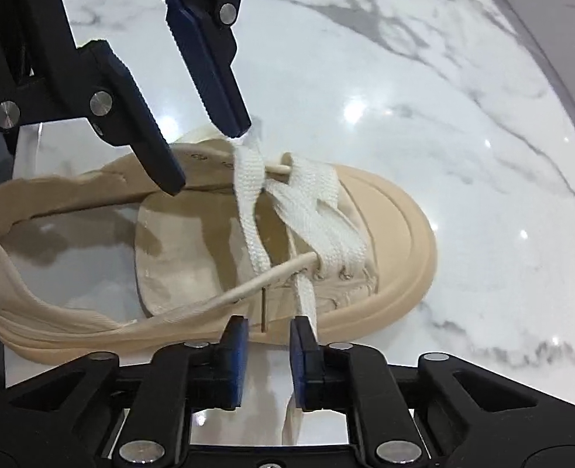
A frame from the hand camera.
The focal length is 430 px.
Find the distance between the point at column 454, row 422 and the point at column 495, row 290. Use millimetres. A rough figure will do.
272
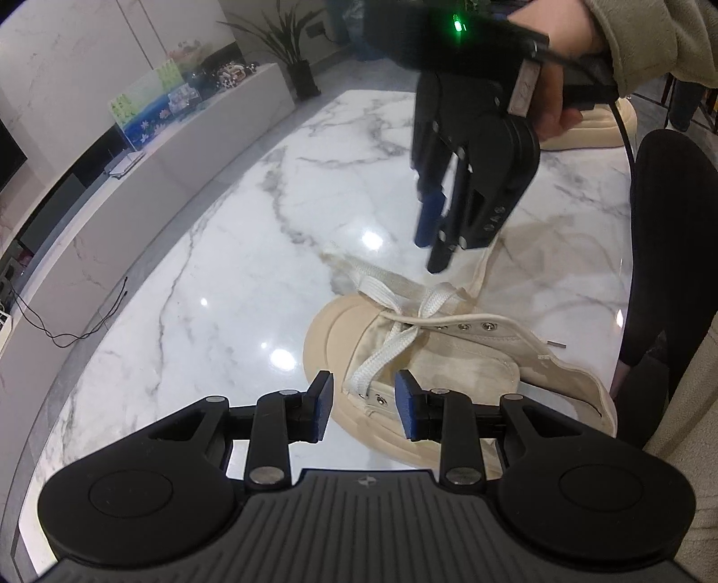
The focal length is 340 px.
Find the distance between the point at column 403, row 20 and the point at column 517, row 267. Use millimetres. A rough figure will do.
255
